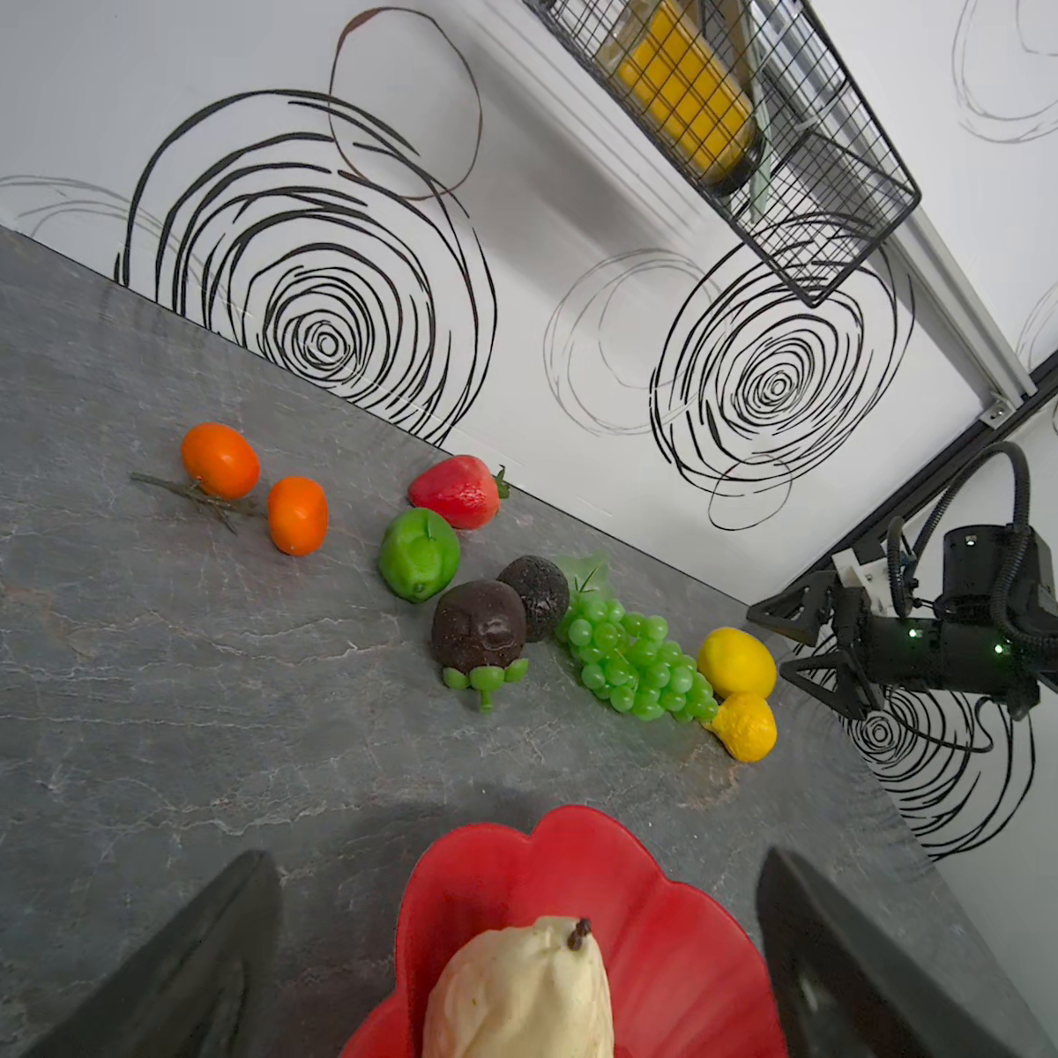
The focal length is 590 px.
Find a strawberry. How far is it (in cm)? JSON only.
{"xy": [459, 490], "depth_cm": 47.3}
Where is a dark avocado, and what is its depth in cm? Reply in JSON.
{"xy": [530, 575], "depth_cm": 42.1}
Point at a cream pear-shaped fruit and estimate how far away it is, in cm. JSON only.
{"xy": [518, 1001], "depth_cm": 18.2}
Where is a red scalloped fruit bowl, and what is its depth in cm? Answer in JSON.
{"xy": [682, 960], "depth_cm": 29.4}
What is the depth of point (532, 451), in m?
0.675
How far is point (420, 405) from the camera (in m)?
0.608
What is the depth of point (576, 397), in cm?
64.8
